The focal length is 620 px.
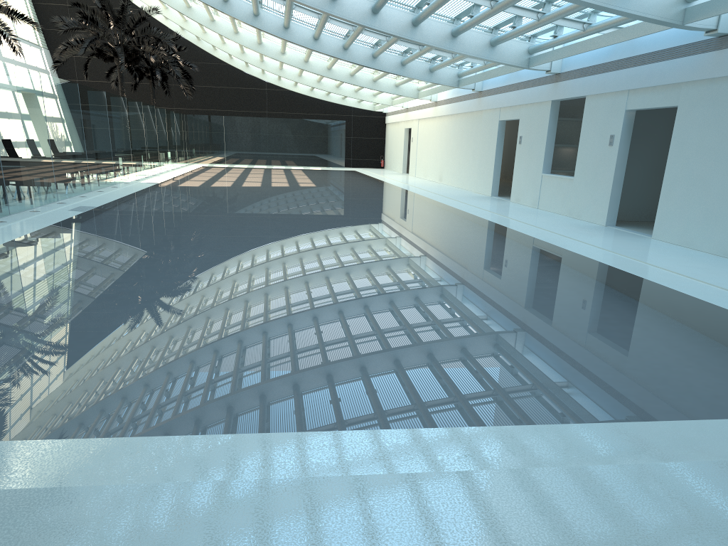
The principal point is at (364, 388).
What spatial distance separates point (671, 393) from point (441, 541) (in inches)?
101

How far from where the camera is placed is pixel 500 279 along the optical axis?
775cm

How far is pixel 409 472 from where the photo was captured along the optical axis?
305cm

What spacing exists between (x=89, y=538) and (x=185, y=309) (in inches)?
148

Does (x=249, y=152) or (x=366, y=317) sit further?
(x=249, y=152)

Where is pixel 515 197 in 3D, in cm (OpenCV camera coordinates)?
(440, -554, 1804)

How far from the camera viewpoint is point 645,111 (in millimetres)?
13434

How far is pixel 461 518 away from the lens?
2.66 m

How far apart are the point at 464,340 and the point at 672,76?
876 cm

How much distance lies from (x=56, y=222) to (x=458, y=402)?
32.8 feet

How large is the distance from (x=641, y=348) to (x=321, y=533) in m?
3.80

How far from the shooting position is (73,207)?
43.8ft

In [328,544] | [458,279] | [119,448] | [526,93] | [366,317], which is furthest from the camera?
[526,93]

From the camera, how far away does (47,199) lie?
1353cm

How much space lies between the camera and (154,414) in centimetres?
365

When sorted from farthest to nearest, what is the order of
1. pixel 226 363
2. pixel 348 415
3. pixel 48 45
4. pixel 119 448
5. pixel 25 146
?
1. pixel 48 45
2. pixel 25 146
3. pixel 226 363
4. pixel 348 415
5. pixel 119 448

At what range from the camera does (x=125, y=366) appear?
4.39 m

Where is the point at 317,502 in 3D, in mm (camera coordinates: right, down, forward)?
(-206, 504, 2741)

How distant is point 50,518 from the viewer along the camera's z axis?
8.39 ft

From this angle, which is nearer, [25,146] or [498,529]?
[498,529]

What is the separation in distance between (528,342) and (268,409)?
8.31ft

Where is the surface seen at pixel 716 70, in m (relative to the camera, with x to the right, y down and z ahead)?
(5.55, -4.99, 9.74)

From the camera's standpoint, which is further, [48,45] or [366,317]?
[48,45]
